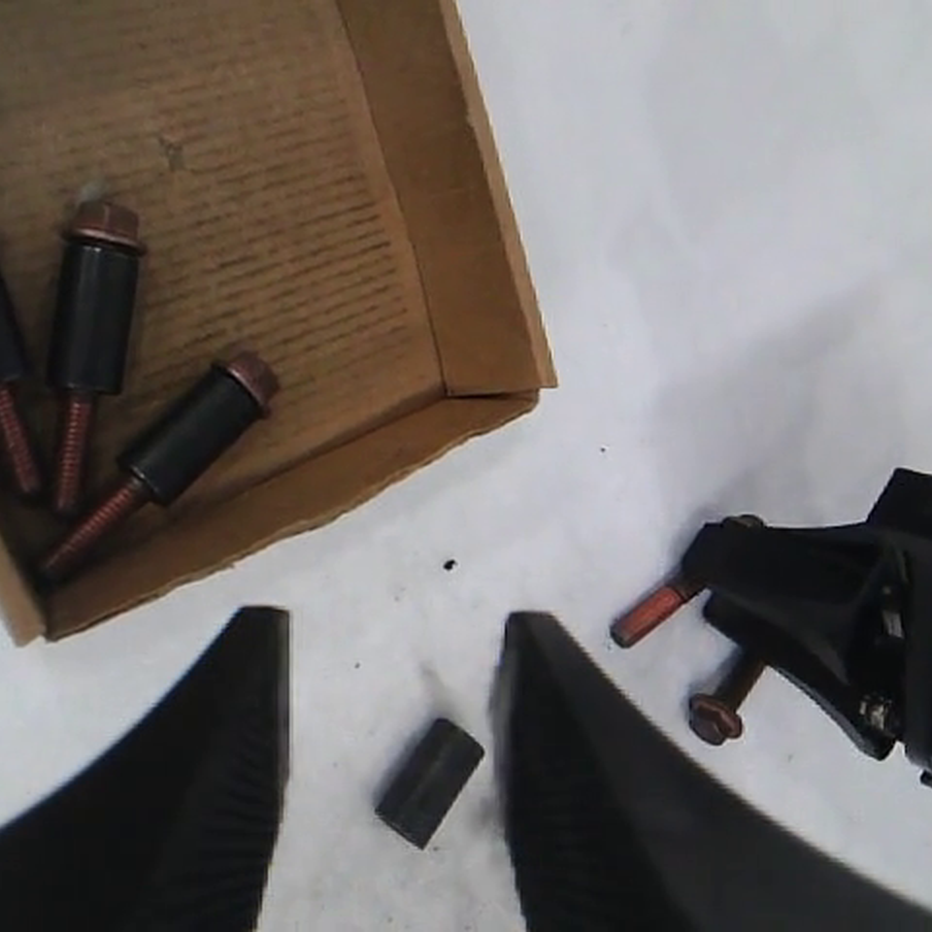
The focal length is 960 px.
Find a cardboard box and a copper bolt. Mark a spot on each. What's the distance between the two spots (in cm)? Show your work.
Cardboard box: at (299, 154), depth ≈ 27.4 cm
Copper bolt: at (715, 719), depth ≈ 36.0 cm
Difference in the image plane ≈ 23.8 cm
Depth difference = 36.0 − 27.4 = 8.6 cm
Distance = √(difference in the image plane² + depth difference²) = √(23.8² + 8.6²) = 25.3 cm
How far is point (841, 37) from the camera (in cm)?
40.7
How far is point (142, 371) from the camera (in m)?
0.252
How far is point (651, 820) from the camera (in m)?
0.074
